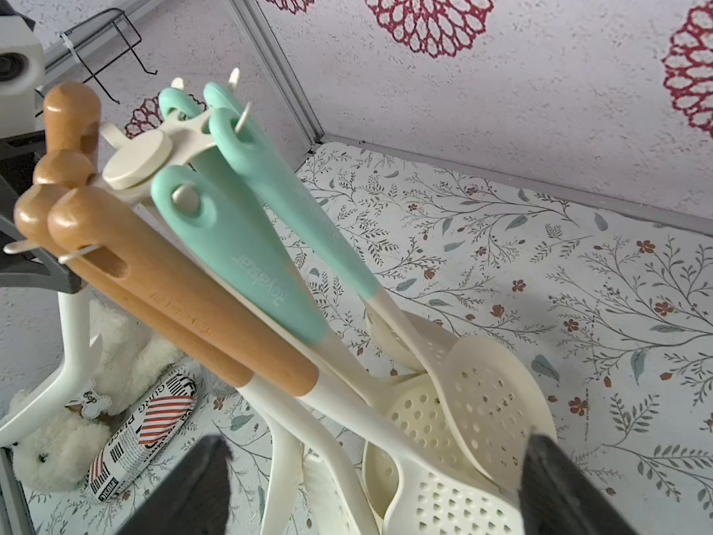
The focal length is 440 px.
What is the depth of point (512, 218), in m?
0.613
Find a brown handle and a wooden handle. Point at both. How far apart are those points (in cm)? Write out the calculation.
Brown handle: at (42, 196), depth: about 15.5 cm
Wooden handle: at (90, 219), depth: about 14.7 cm
Offset across the image: about 2.3 cm
Depth offset = 15.5 - 14.7 = 0.8 cm
Total distance = sqrt(offset across the image^2 + depth offset^2) = sqrt(2.3^2 + 0.8^2) = 2.4 cm
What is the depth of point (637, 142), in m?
0.532
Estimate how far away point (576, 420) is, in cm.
42.7
